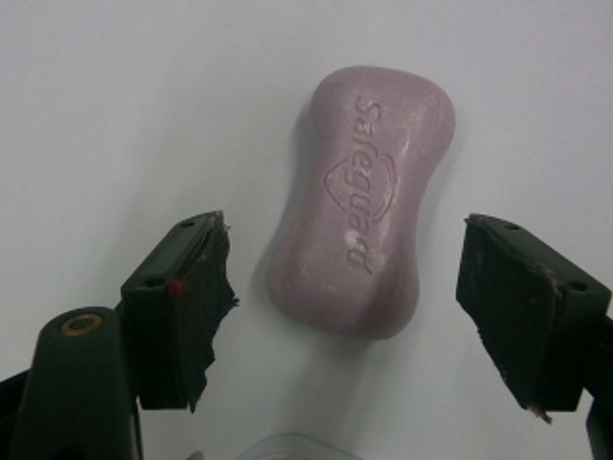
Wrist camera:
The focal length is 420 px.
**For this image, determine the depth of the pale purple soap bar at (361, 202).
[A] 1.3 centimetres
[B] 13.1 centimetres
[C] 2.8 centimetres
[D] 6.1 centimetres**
B

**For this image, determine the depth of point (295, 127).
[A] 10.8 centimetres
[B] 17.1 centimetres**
B

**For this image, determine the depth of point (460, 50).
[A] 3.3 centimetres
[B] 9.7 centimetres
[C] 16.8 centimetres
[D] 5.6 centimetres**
C

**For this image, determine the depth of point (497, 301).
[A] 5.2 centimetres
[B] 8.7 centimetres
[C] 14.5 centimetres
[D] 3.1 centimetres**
B

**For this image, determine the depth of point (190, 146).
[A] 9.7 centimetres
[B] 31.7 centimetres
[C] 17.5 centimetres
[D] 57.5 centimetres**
C

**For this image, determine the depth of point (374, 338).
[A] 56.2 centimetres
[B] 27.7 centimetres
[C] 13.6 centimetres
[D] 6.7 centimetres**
C

